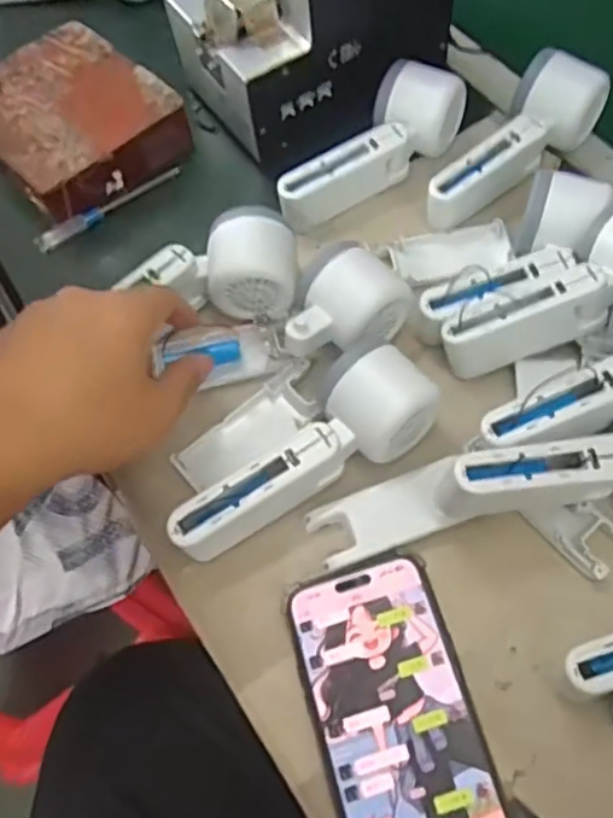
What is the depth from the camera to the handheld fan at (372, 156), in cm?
51.2
